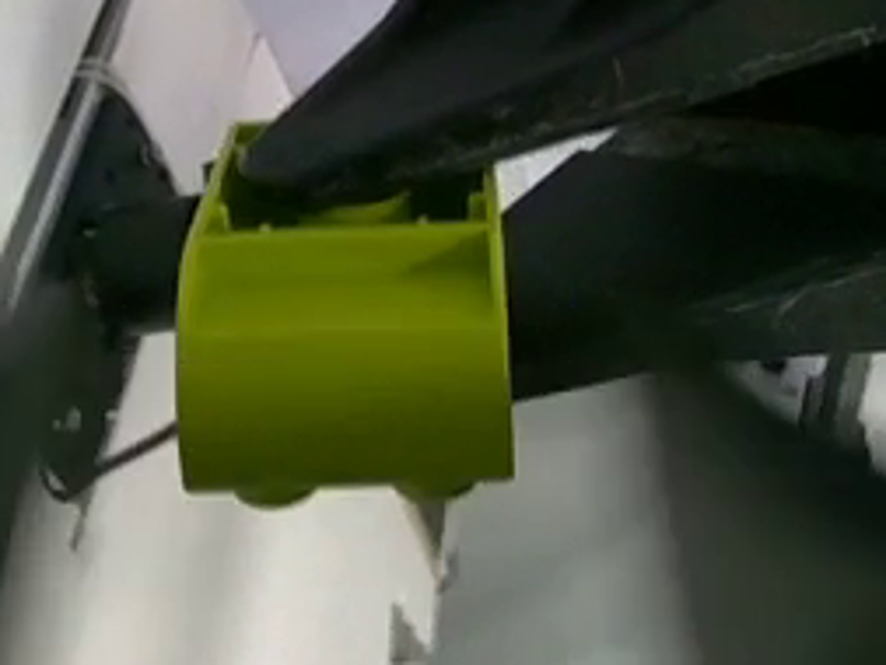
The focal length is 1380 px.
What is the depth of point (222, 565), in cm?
75.8
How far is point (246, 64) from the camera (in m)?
0.884
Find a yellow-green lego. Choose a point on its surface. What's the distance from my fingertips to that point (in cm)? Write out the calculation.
Where the fingertips would meet: at (343, 312), depth ≈ 14.9 cm
Yellow-green lego: at (344, 351), depth ≈ 13.9 cm
Forward = object depth - fingertip depth = 13.9 - 14.9 = -1.0 cm
Right of the fingertips ≈ 0.1 cm
Down from the fingertips ≈ 0.3 cm
Total distance = sqrt(forward^2 + right^2 + down^2) = sqrt((-1.0)^2 + 0.1^2 + 0.3^2) = 1.0 cm
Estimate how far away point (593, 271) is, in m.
0.168
